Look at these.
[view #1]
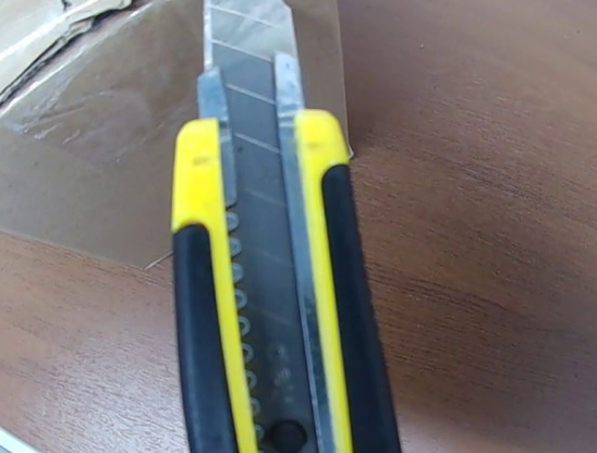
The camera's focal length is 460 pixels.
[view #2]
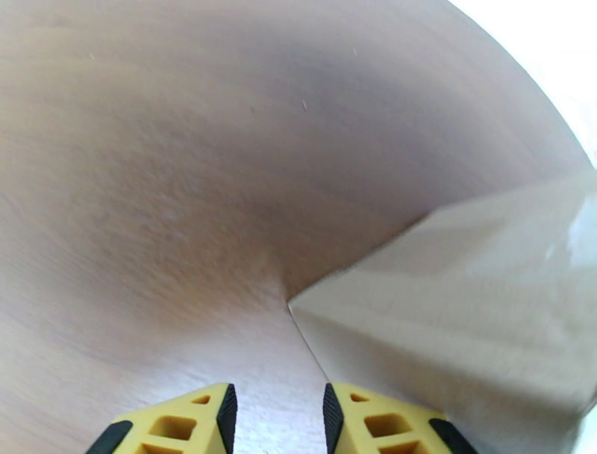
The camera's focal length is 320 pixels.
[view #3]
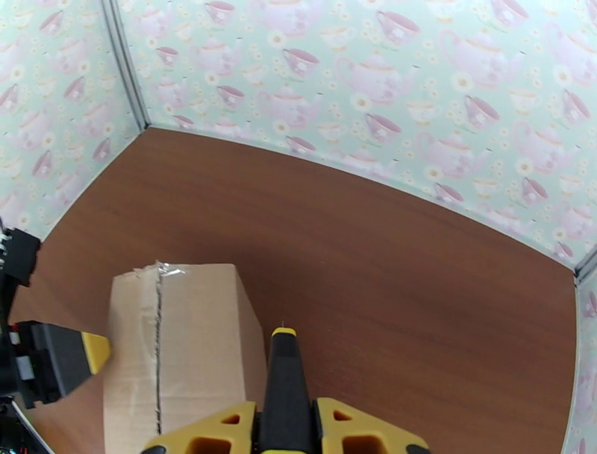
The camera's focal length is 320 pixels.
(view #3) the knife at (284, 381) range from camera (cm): 8.8
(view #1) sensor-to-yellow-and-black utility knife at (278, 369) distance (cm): 6.4
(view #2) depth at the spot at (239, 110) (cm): 18.1
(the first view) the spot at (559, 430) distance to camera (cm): 20.3
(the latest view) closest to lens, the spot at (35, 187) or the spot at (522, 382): spot at (522, 382)
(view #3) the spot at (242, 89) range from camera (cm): 58.0
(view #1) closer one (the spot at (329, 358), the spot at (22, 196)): spot at (329, 358)
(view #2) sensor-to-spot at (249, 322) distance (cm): 17.0
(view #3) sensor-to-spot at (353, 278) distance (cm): 45.9
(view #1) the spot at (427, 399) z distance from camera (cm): 21.4
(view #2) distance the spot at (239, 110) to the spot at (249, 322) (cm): 12.5
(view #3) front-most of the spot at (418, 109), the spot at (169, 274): spot at (169, 274)
